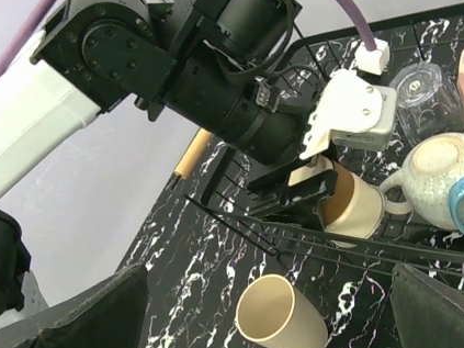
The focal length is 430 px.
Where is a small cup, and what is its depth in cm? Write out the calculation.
Location: (294, 335)
Edges: (260, 344), (304, 297)
Size in pixels = √((304 − 260)² + (344 − 297)²) = 64 px
True size ≈ 7.0 cm
Distance from the camera = focal length × true size / size in pixels = 430 × 7.0 / 64 = 47.0 cm
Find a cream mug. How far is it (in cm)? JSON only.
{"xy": [448, 157], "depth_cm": 43.9}
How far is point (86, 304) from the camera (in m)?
0.105
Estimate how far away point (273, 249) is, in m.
0.666
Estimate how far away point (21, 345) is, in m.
0.080
